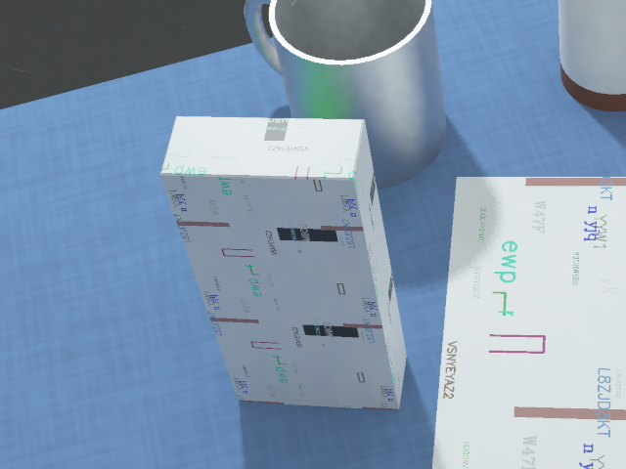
The point at x=370, y=71 lies at a distance from the box at x=290, y=257 of about 15.3 cm.
Between the mug at x=363, y=85 and the point at x=559, y=365, the distance is 18.0 cm.
Relative to the camera, the box at x=290, y=257 sits at a depth of 71.2 cm.
Between the mug at x=363, y=85 and the point at x=265, y=222, the more distant from the lens is the mug at x=363, y=85.
The distance from the point at x=525, y=330 to the point at x=265, y=222 is 19.6 cm.
